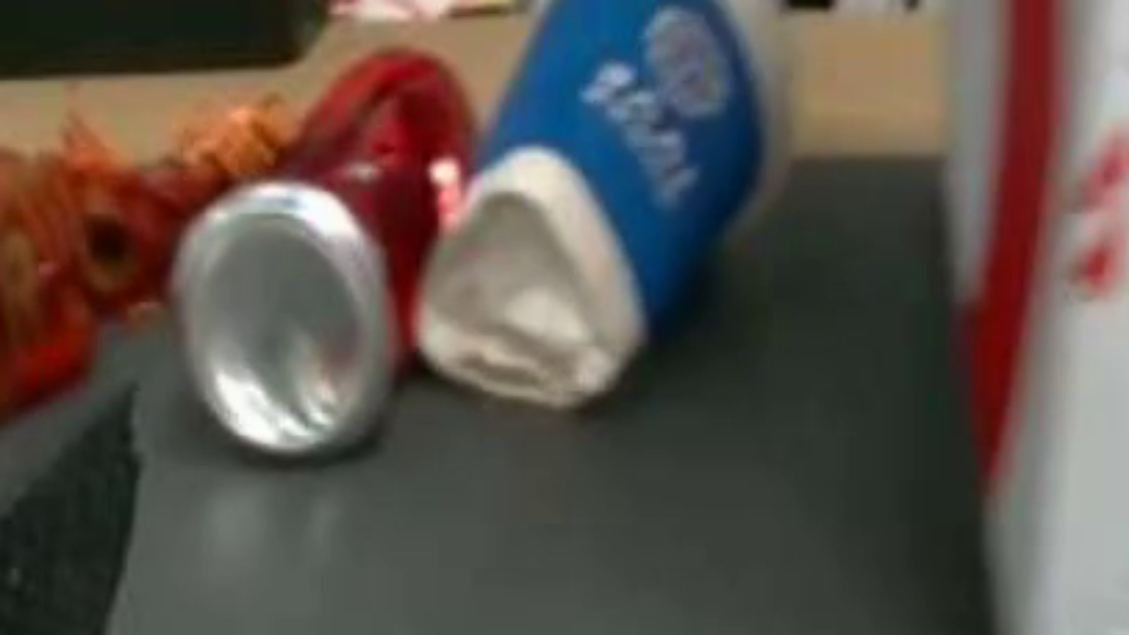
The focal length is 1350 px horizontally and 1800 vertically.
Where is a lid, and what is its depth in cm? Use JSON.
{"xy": [281, 281], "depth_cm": 34.0}
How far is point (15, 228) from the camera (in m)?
0.407
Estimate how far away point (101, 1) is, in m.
0.697
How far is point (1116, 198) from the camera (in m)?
0.213
